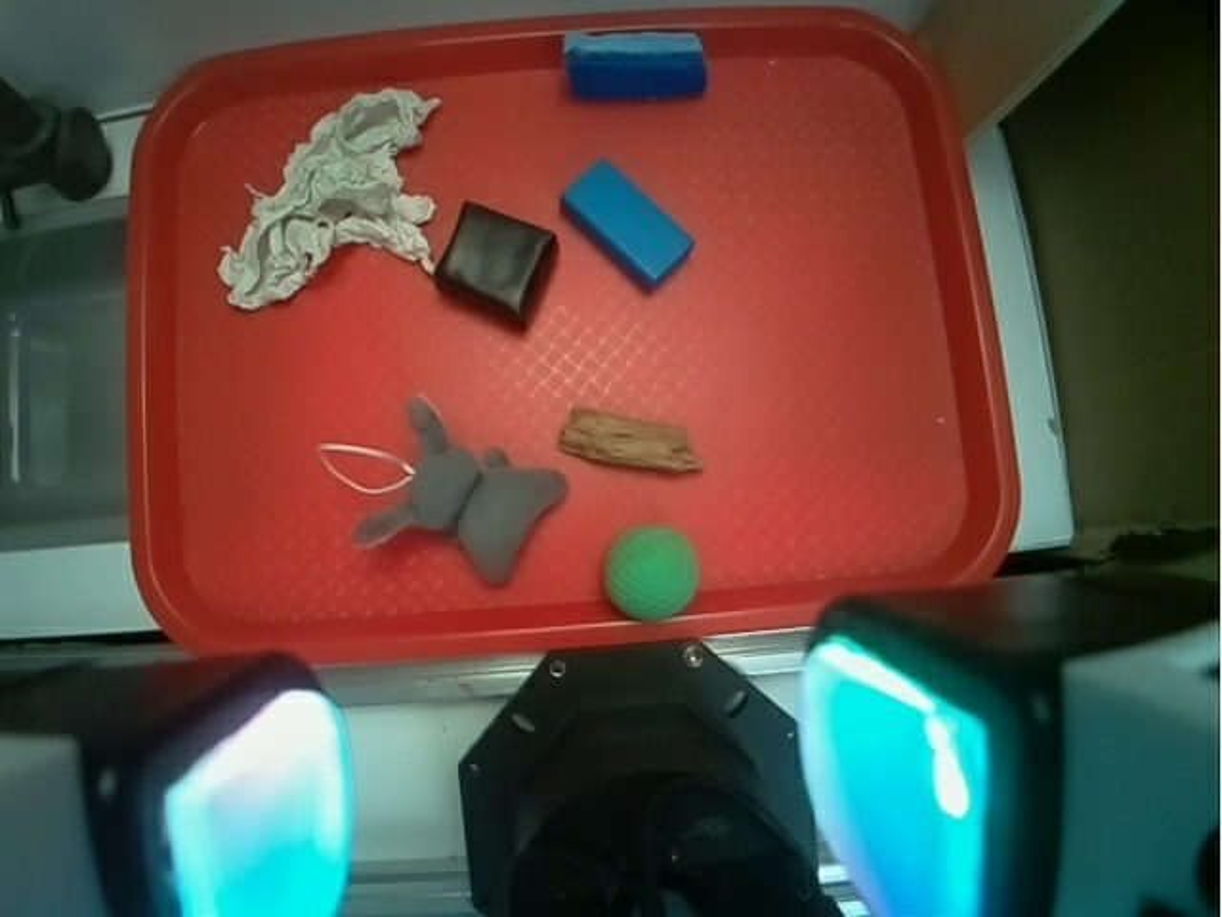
width of the green ball in scene (centimetres) = 4.1
the smooth block_width (centimetres) = 3.2
the black box breadth (centimetres) = 4.6
d(the sponge located at [634, 63], the wood chip located at [631, 440]) (centimetres) = 17.9
the green ball located at [653, 574] distance from the smooth block located at [627, 222] (centimetres) = 16.1
